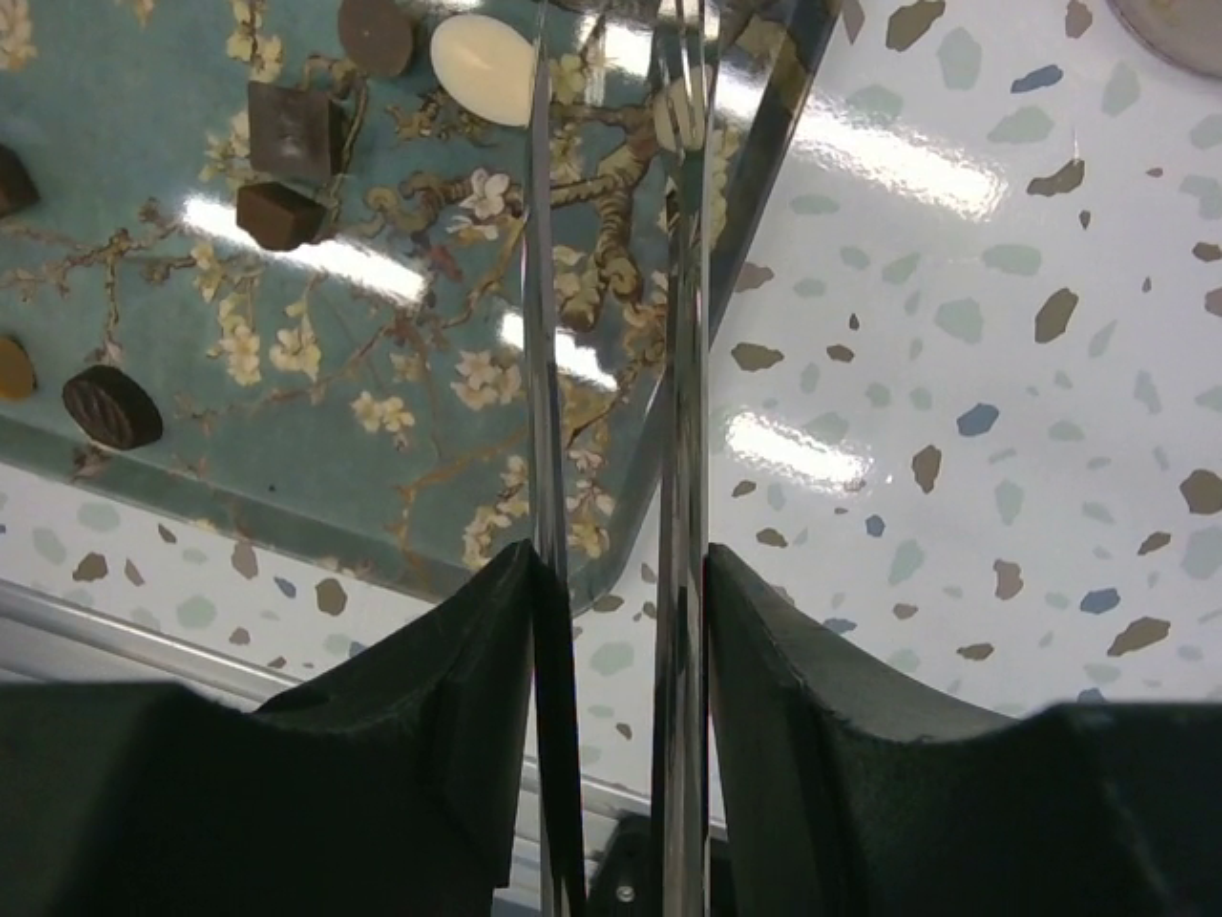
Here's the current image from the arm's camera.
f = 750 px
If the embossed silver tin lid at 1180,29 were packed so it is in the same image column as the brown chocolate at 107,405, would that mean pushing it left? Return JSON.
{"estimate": "yes"}
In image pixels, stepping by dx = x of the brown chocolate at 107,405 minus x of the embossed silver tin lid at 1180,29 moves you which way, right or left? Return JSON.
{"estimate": "left"}
